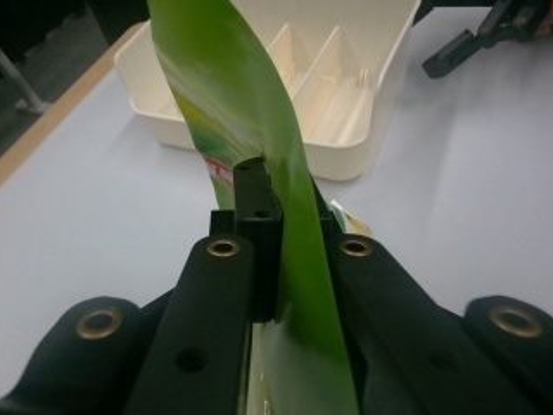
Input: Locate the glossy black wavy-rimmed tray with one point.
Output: I can't tell, because I don't see any glossy black wavy-rimmed tray.
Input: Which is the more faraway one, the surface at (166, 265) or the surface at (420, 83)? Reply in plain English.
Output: Between the surface at (420, 83) and the surface at (166, 265), the one that lies farther from the camera is the surface at (420, 83).
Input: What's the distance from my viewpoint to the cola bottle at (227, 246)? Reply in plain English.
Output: I don't see any cola bottle in this image.
